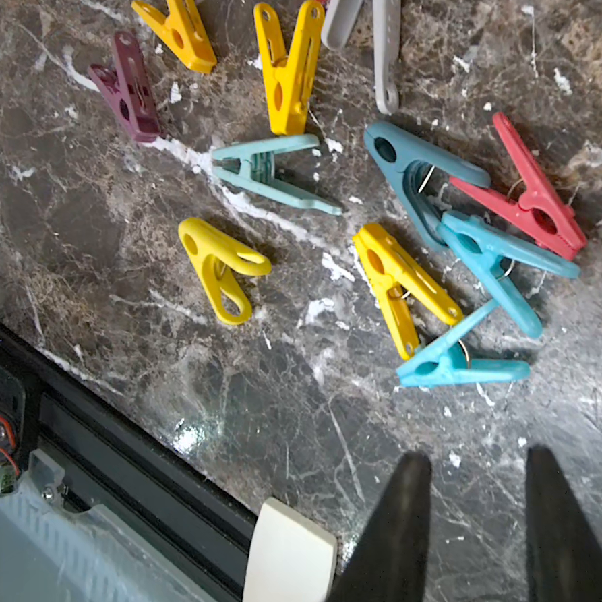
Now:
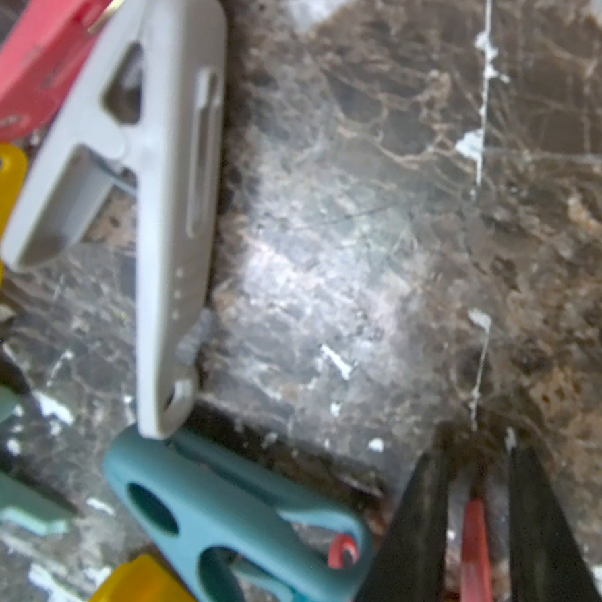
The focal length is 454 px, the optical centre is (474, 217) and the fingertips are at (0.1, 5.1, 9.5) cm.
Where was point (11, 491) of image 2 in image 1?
[316, 196]
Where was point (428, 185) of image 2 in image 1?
out of view
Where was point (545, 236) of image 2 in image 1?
out of view
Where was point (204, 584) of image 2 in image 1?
[408, 188]
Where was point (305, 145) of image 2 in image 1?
out of view
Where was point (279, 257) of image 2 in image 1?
[430, 17]
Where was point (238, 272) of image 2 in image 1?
[412, 33]
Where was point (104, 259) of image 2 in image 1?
[355, 52]
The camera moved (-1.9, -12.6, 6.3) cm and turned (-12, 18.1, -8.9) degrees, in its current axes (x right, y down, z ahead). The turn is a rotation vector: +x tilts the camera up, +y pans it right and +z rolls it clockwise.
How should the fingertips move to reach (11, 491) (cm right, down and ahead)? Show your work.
Match in image 1: (316, 196)
Lens distortion: small
Corrected for the turn = (316, 196) rotated by (12, -18.1, 8.9) degrees = (132, 41)
Parallax in y = 41 - 491 = -450 px
Pixels from centre = 41 - 217 = -176 px
Depth = (focal length · move down - pixels from centre · move ahead) / parallax = (454 · (-12.6) - (-176) · 6.3) / (-450) = (-5720.4 - (-1108.8)) / (-450) = -4611.6 / (-450) = 10.2 cm
Right of the camera ≈ -10.5 cm
Down from the camera ≈ 5.8 cm
Offset = (right, down, depth) - fingertips = (-10.5, 5.8, 10.2) - (0.1, 5.1, 9.5) = (-10.6, 0.7, 0.7) cm
Between the fingers? no
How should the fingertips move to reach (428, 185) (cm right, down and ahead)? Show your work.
Match in image 1: out of view, so can't triangulate
Estimated depth ≈ 8.4 cm
Right of the camera = (x - centre x) · depth / focal length = (428 - 474) · 8.4 / 454 = -0.9 cm
Down from the camera = (y - centre y) · depth / focal length = (185 - 217) · 8.4 / 454 = -0.6 cm
Offset = (right, down, depth) - fingertips = (-0.9, -0.6, 8.4) - (0.1, 5.1, 9.5) = (-1.0, -5.7, -1.1) cm
Between the fingers? no
